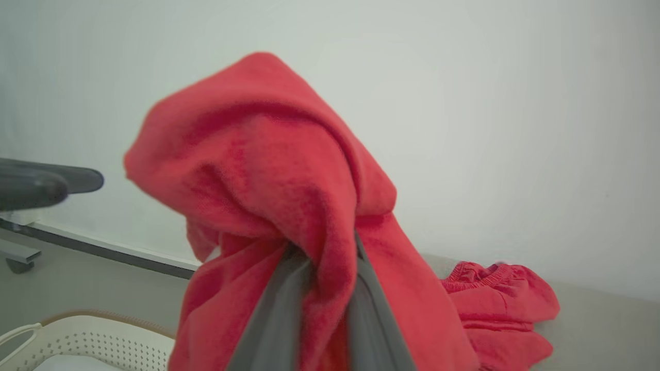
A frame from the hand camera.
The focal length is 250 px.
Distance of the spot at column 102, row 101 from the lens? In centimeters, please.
It's 62.1 cm away.
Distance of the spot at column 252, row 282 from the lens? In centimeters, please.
It's 8.1 cm away.
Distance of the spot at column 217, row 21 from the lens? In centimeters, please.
It's 54.0 cm away.
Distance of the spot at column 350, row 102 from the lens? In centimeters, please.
It's 57.7 cm away.
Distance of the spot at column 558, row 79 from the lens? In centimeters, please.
It's 51.6 cm away.
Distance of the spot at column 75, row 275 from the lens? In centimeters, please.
It's 70.2 cm away.
